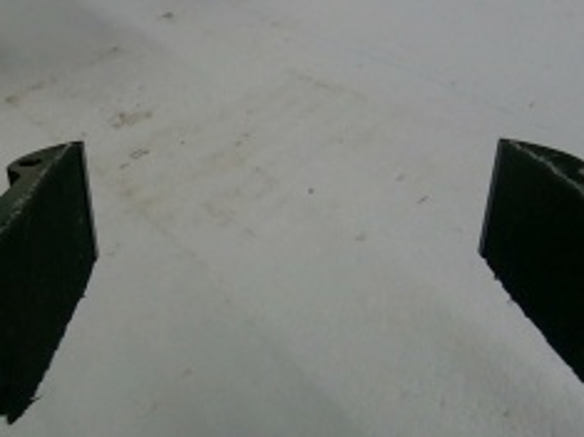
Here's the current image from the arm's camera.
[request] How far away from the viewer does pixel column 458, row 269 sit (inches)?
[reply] 7.7 inches
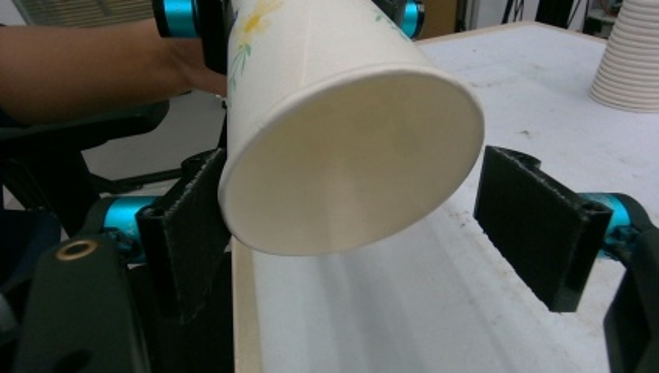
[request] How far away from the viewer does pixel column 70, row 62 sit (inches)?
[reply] 11.4 inches
